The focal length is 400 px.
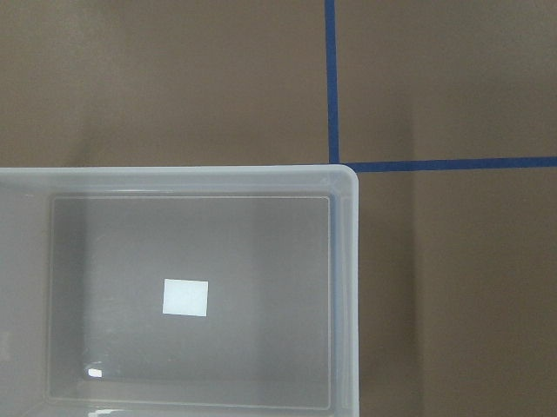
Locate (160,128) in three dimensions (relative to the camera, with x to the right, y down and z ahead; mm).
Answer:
(-123, -86, 422)

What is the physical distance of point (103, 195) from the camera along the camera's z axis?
422 mm

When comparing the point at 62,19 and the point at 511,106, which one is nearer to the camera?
the point at 511,106

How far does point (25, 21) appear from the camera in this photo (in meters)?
0.438

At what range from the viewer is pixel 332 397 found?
39.8 centimetres

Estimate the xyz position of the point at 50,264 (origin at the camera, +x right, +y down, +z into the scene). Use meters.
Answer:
(-0.239, 0.056, 0.422)

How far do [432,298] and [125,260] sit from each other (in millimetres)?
310

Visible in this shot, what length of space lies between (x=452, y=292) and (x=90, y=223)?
1.219ft

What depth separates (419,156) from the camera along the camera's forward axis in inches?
15.87

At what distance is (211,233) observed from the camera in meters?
0.412

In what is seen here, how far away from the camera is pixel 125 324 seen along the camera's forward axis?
0.415 metres

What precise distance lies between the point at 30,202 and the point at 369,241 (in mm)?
352

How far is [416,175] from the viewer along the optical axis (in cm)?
40.3

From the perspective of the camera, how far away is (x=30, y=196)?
1.386ft

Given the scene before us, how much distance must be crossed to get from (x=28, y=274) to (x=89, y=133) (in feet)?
0.525

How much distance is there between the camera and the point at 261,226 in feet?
1.343

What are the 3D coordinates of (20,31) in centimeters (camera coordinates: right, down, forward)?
(-28.1, -19.5, 43.7)

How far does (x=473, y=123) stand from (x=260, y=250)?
0.810 feet

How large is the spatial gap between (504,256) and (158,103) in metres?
0.380

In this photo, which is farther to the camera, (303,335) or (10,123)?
(10,123)
